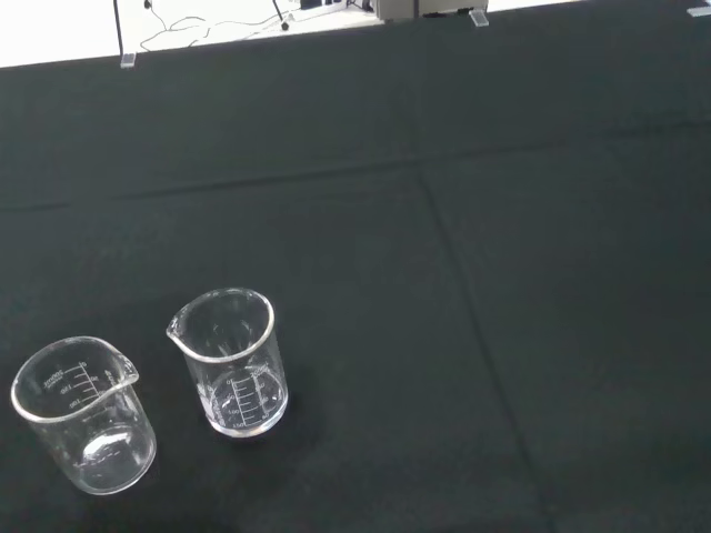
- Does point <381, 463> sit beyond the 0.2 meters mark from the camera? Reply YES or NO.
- YES
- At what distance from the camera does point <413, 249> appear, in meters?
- Estimated at 0.641 meters.
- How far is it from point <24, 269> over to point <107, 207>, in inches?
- The distance is about 4.1 inches.
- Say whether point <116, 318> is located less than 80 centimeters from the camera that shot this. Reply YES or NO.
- YES
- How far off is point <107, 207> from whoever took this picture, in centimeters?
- Roughly 70.5 centimeters from the viewpoint.
